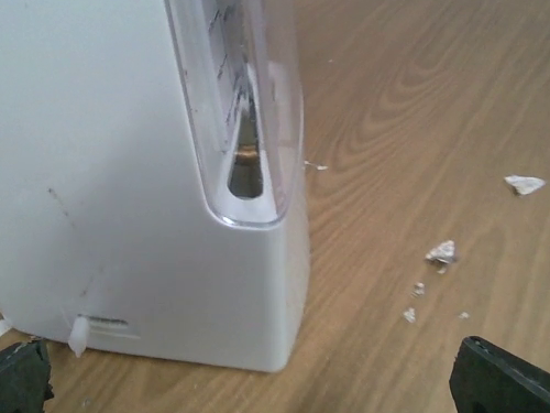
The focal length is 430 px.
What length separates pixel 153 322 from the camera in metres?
0.129

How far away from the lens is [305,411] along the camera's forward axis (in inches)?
5.39

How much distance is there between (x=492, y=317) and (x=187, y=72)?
0.143 meters

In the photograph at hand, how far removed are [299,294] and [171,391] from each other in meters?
0.053

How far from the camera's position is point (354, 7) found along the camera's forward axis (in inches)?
13.09

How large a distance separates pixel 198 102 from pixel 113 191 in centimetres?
3.0

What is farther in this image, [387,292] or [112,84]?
[387,292]

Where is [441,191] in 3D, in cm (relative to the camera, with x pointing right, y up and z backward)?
(7.7, 0.7, -20.7)

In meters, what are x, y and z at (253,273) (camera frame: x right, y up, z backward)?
(-0.006, -0.017, -0.112)

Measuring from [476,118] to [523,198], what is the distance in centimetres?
6.0

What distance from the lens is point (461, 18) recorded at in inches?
12.86

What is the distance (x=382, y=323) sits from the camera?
0.523ft

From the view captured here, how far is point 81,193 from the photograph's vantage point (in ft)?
0.325

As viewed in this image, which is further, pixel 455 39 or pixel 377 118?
pixel 455 39

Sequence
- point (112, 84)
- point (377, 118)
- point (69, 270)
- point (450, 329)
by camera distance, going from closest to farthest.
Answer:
point (112, 84) < point (69, 270) < point (450, 329) < point (377, 118)

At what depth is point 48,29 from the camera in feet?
0.253

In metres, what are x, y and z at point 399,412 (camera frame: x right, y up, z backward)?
(0.040, -0.066, -0.139)

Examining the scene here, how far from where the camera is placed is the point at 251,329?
0.127 meters

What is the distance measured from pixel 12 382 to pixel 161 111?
2.35 inches

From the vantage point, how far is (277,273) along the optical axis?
113 mm

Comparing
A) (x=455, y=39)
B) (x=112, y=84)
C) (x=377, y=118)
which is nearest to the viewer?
(x=112, y=84)

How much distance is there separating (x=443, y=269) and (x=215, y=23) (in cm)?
13.3
